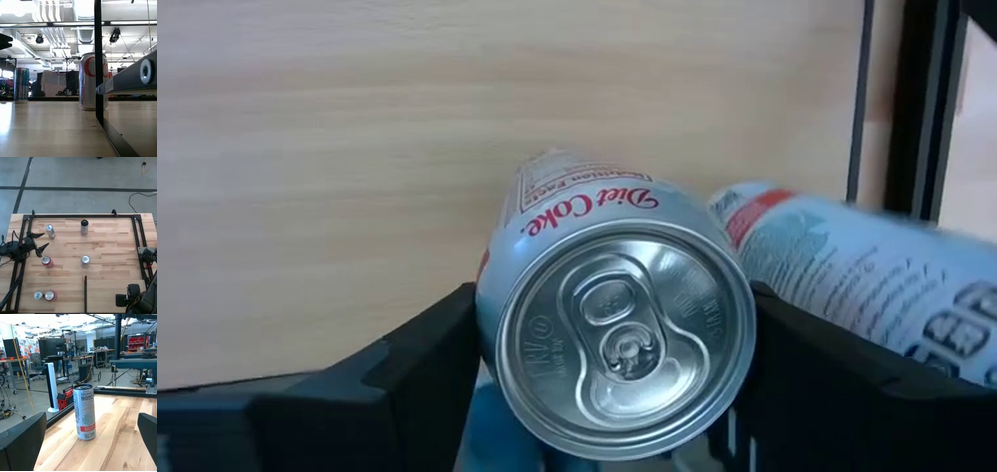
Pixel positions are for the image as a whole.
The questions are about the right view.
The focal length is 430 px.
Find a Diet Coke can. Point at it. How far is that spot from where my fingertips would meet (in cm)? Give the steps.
Where the fingertips would meet: at (613, 309), depth: about 10.9 cm
Diet Coke can: at (610, 329), depth: about 8.4 cm
Ahead = object depth - fingertip depth = 8.4 - 10.9 = -2.5 cm
Right of the fingertips: about -0.3 cm
Down from the fingertips: about 0.0 cm
Distance = sqrt(ahead^2 + right^2 + down^2) = sqrt((-2.5)^2 + (-0.3)^2 + 0.0^2) = 2.5 cm
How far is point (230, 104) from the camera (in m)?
0.174
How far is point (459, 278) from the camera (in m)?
0.205
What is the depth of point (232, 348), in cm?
19.9
